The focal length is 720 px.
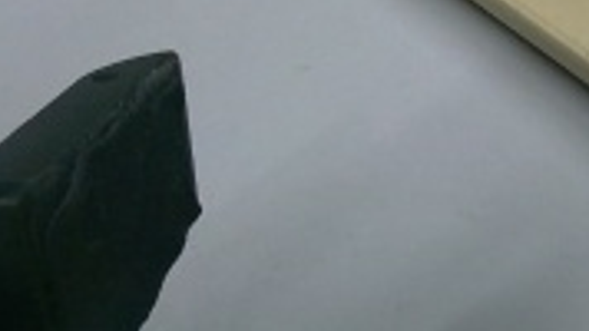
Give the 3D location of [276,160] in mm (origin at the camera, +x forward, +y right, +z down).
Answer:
(165, -3, -1)

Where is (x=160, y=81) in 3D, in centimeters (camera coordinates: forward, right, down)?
(9.7, -1.7, -1.1)

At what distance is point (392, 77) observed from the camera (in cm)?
17.0

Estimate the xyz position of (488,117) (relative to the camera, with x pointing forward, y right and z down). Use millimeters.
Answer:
(157, 44, -11)

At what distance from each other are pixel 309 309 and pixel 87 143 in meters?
0.07

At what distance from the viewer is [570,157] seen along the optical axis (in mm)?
147

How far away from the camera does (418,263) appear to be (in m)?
0.14

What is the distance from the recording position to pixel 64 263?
0.08 meters

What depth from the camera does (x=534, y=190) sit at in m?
0.14

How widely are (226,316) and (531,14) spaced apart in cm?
9.3

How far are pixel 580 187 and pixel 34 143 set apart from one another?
105mm

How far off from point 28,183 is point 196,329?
0.260 feet

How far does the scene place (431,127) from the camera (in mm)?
160

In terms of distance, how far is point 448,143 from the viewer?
0.513 feet

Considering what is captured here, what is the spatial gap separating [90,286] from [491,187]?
9.1 centimetres

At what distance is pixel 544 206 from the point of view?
143mm

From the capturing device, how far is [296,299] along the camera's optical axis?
14.6 cm
